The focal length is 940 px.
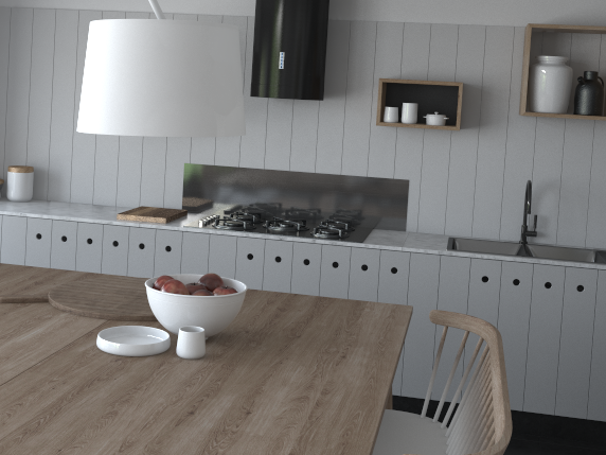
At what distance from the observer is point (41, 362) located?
257 centimetres

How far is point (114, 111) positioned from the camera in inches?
90.1

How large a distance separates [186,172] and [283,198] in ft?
2.01

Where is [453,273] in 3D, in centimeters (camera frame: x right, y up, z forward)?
(77, -23, 484)

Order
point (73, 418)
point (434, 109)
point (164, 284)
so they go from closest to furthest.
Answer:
point (73, 418) → point (164, 284) → point (434, 109)

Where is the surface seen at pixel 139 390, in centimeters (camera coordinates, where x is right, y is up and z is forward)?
(-41, -41, 239)

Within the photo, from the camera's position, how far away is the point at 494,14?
5.19m

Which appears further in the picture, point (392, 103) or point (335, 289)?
point (392, 103)

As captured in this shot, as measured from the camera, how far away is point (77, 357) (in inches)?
104

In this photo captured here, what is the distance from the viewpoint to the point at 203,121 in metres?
2.31

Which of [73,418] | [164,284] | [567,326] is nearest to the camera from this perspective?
[73,418]

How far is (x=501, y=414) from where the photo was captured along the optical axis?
225 centimetres

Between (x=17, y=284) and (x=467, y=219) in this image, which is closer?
(x=17, y=284)

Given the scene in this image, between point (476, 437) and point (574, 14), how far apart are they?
10.8 feet

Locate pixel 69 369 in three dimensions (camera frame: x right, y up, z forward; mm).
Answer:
(-623, -377, 2522)

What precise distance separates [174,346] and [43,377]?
464 mm

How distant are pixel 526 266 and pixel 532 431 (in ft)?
2.73

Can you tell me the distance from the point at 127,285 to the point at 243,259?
159 cm

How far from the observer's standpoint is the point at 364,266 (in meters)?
5.48

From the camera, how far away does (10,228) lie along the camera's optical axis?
5.25 m

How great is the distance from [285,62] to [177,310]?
99.5 inches

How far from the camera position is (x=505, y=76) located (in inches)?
205
